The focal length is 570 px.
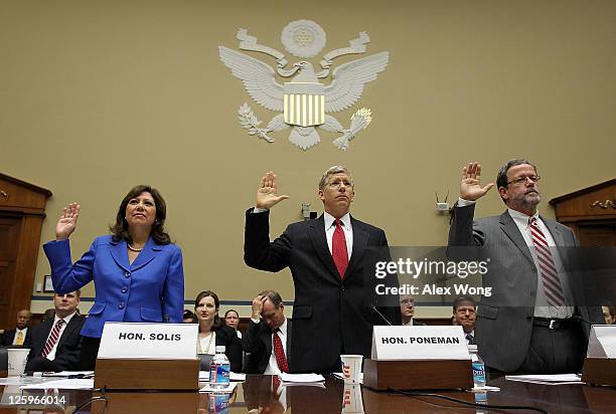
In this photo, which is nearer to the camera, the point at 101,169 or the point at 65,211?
the point at 65,211

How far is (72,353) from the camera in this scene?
11.6 ft

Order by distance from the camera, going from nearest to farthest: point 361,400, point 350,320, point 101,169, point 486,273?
1. point 361,400
2. point 486,273
3. point 350,320
4. point 101,169

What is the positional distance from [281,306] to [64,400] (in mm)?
2953

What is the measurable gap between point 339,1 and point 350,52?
772 millimetres

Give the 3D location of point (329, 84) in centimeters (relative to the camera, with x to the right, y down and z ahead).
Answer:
(28, -159, 741)

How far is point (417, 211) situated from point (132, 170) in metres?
3.58

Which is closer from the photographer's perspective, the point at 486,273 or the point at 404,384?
the point at 404,384

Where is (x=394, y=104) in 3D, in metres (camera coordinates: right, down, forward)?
(1.12, -1.34, 7.42)

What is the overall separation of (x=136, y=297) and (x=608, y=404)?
1629 mm

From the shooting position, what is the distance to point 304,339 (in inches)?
88.2

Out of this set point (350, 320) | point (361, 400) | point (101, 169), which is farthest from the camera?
point (101, 169)

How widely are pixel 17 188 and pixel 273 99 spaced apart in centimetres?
326

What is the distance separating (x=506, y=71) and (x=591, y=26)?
1.30 m

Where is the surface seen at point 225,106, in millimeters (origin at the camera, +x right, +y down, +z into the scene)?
(-1052, -1298, 7312)

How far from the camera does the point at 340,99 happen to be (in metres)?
7.37

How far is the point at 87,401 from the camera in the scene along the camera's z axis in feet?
3.97

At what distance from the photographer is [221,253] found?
6.93 m

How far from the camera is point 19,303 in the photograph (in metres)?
6.49

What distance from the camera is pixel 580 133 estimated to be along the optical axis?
734cm

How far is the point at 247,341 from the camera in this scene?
3.53 m

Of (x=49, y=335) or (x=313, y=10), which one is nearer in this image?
(x=49, y=335)

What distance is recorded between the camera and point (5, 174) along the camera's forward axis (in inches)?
265
